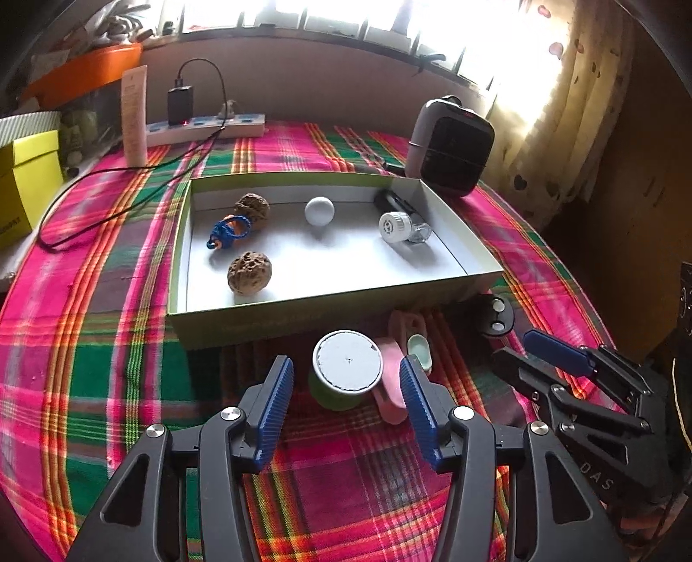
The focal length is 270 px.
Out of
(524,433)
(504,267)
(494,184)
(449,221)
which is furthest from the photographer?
(494,184)

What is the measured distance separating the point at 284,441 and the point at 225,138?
1.400 ft

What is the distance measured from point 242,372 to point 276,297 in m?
0.056

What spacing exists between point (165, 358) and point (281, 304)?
8.1cm

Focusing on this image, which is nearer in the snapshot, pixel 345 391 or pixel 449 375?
pixel 345 391

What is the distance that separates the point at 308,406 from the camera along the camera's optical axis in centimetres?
13.3

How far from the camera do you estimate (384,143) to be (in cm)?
47.7

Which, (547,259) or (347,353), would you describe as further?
(547,259)

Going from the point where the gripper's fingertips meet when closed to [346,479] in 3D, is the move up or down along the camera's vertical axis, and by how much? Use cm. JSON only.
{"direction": "down", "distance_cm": 5.9}

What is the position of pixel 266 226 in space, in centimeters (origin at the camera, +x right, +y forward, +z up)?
(-6.8, 21.6, 5.7)

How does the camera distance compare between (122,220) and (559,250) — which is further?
(559,250)

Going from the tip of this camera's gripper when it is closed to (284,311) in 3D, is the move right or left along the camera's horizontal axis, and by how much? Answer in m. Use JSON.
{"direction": "left", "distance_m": 0.031}

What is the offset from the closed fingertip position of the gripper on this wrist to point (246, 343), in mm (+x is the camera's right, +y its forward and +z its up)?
(-58, 17, 6)

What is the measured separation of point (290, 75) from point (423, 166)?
1.309 ft

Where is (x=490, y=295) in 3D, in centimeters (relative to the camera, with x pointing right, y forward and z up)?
(12.2, 20.2, -0.2)

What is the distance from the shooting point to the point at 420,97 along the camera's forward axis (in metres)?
0.528

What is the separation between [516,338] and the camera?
201 millimetres

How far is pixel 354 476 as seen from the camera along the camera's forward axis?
0.369 ft

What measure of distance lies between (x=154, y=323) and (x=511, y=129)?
901 millimetres

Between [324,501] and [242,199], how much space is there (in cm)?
21.0

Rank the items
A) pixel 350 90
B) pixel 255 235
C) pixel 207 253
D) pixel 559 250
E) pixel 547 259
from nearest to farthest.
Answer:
pixel 207 253, pixel 255 235, pixel 547 259, pixel 350 90, pixel 559 250

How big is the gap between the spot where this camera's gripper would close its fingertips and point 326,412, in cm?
3.1

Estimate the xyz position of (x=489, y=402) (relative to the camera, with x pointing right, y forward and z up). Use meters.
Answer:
(0.100, 0.155, -0.076)

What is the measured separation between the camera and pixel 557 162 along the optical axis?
0.564m

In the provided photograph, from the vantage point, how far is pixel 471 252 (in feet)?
0.748

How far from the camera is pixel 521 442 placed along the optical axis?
0.199 feet

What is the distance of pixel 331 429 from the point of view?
127 millimetres
